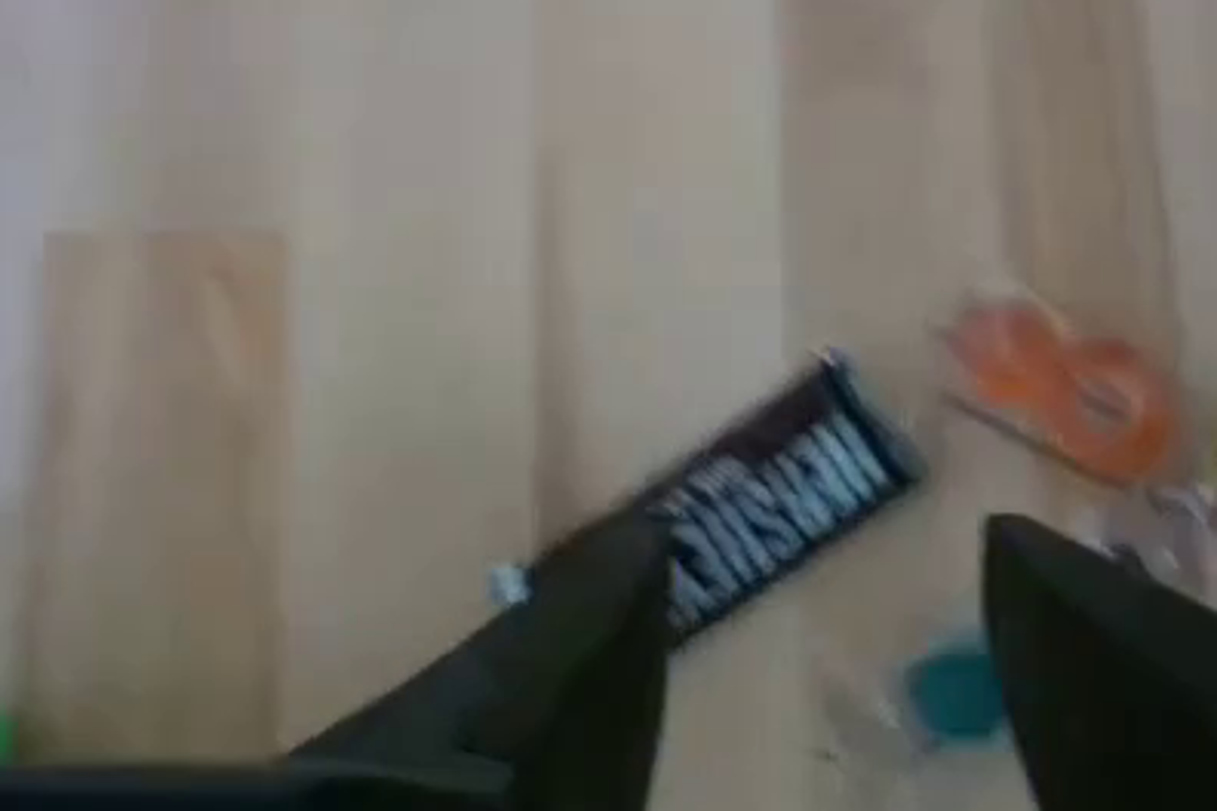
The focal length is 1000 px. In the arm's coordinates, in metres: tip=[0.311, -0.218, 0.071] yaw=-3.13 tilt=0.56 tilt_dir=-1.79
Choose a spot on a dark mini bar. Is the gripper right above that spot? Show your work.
Dark mini bar: at (788, 496)
Spot straight below the gripper: (748, 562)
Gap right in the image ≈ 0.006 m
Gap up in the image ≈ 0.011 m
Image right, in the arm's axes = (cos(yaw), sin(yaw)) = (cos(-3.13), sin(-3.13)) = (-1.000, -0.012)
Image up, in the arm's axes = (-sin(yaw), cos(yaw)) = (0.012, -1.000)
Move = gap right · image right + gap up · image up = 0.006 · (-1.000, -0.012) + 0.011 · (0.012, -1.000) = (-0.006, -0.011) m
Goal = tip + move = (0.311, -0.218) + (-0.006, -0.011) = (0.305, -0.229) m
Distance to move = √((-0.006)² + (-0.011)²) = 0.013 m
Lined up (within 0.02 m)? 0.013 < 0.02, so yes
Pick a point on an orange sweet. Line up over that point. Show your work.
Orange sweet: at (1064, 388)
Spot straight below the gripper: (748, 562)
Gap right in the image ≈ 0.060 m
Gap up in the image ≈ 0.032 m
Image right, in the arm's axes = (cos(yaw), sin(yaw)) = (cos(-3.13), sin(-3.13)) = (-1.000, -0.012)
Image up, in the arm's axes = (-sin(yaw), cos(yaw)) = (0.012, -1.000)
Move = gap right · image right + gap up · image up = 0.060 · (-1.000, -0.012) + 0.032 · (0.012, -1.000) = (-0.060, -0.033) m
Goal = tip + move = (0.311, -0.218) + (-0.060, -0.033) = (0.251, -0.251) m
Distance to move = √((-0.060)² + (-0.033)²) = 0.068 m
Lined up before moving (within 0.02 m)? 0.068 ≥ 0.02, so no
